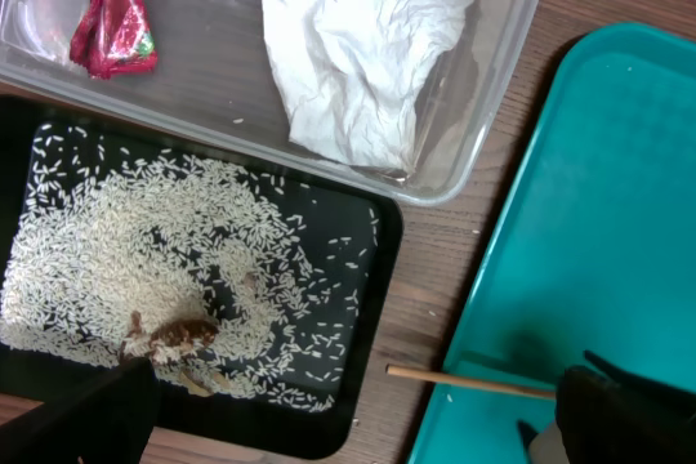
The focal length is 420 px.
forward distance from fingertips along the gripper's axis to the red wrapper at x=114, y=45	215 millimetres.
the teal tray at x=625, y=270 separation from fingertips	291 millimetres.
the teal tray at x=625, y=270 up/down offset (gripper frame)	Down: 88 millimetres.
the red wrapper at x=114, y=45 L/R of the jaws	Left.
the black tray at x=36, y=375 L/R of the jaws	Left.
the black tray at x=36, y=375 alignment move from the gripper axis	Left: 237 millimetres, then down: 156 millimetres.
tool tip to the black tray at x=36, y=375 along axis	156 millimetres.
